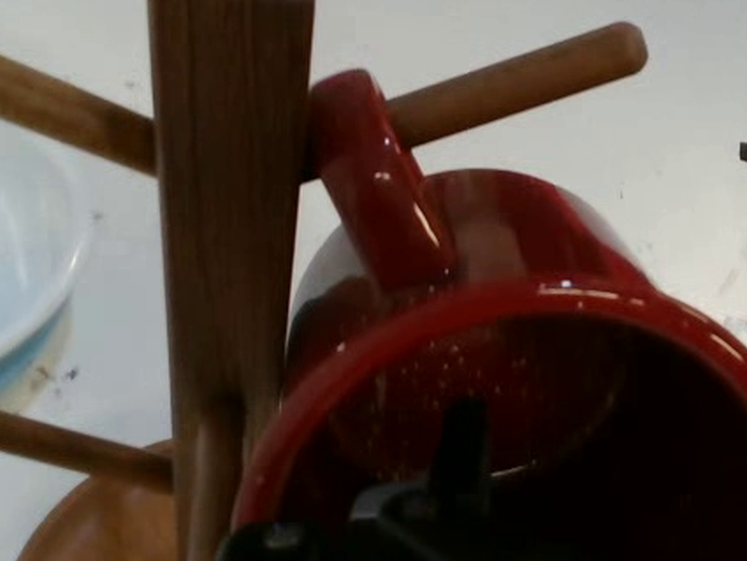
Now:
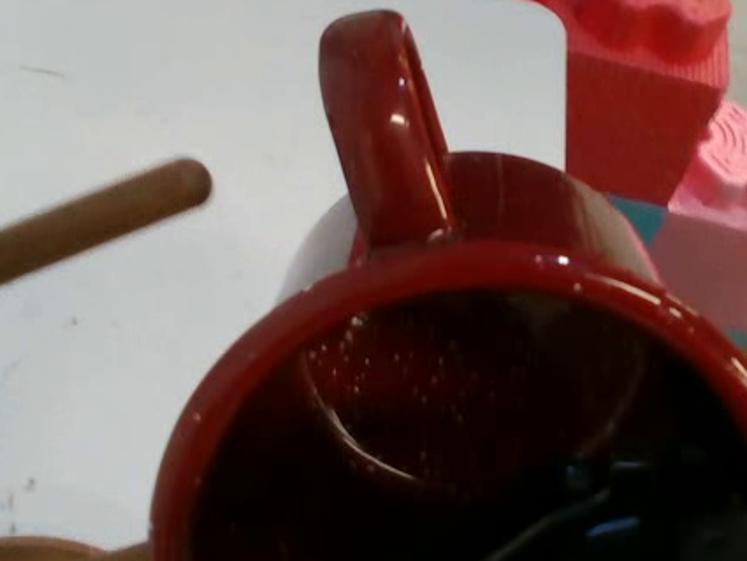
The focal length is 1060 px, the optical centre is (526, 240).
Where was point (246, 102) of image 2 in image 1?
[438, 33]
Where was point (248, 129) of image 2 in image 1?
[440, 59]
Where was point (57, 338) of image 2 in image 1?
hidden
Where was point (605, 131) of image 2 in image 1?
out of view
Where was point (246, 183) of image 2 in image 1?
hidden
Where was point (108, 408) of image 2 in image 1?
hidden
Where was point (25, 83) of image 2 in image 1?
out of view
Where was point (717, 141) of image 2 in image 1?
out of view
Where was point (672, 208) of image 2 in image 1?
out of view
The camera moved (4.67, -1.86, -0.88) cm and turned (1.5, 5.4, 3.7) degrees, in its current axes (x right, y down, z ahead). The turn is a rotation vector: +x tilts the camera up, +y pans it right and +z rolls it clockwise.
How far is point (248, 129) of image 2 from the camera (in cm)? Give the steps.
Match in image 1: (440, 59)
Lens distortion: small
Corrected for the turn = (440, 59) rotated by (-1.5, -5.4, -3.7) degrees = (328, 95)
Parallax in x = 328 - 248 = 80 px
Pixels from centre = 328 - 526 = -198 px
Depth = (focal length · move right - pixels from centre · move ahead) / parallax = (1060 · 4.67 - (-198) · (-0.88)) / 80 = (4950.2 - 174.24) / 80 = 4775.96 / 80 = 59.7 cm
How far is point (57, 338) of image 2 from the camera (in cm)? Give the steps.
Match in image 1: hidden, so can't triangulate
Depth by eye ≈ 49.1 cm
